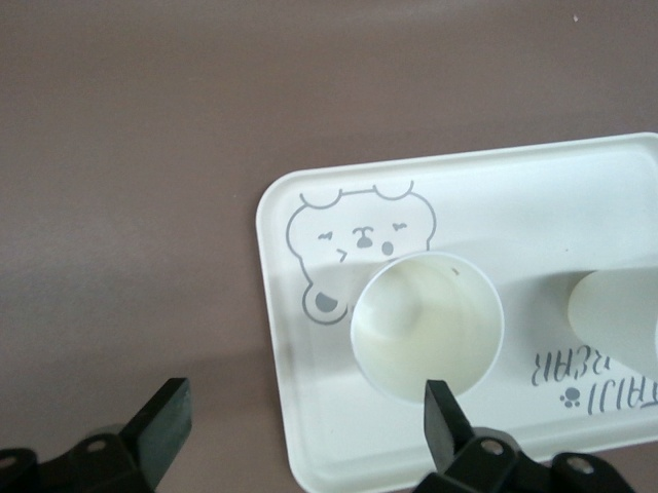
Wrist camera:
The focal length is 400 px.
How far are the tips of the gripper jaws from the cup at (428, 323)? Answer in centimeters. Roughly 13.8 centimeters.
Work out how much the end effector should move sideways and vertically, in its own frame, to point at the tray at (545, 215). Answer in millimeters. 163 millimeters right; 77 millimeters up.
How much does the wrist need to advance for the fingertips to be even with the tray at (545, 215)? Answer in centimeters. Roughly 12.7 centimeters.
